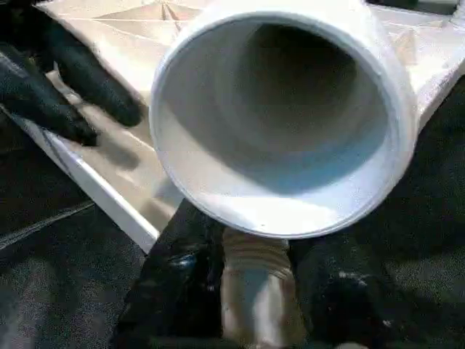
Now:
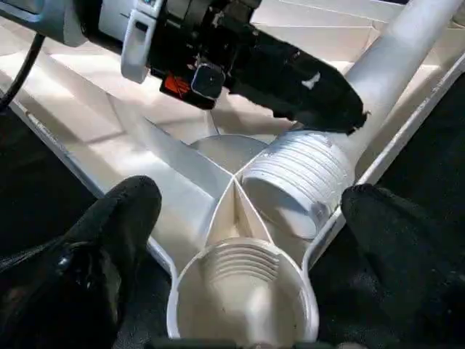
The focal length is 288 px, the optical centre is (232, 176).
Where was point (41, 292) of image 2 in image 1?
on the gripper
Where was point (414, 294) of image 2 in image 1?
on the gripper
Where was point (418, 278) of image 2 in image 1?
on the gripper
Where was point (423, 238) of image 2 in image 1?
on the gripper
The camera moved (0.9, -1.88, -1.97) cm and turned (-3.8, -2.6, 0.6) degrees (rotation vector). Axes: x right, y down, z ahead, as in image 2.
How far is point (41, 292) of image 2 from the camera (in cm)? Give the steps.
In image 1: it moves with the camera, so can't triangulate
Estimated depth ≈ 5.3 cm
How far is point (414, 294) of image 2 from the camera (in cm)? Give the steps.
In image 1: it moves with the camera, so can't triangulate
Estimated depth ≈ 6.7 cm
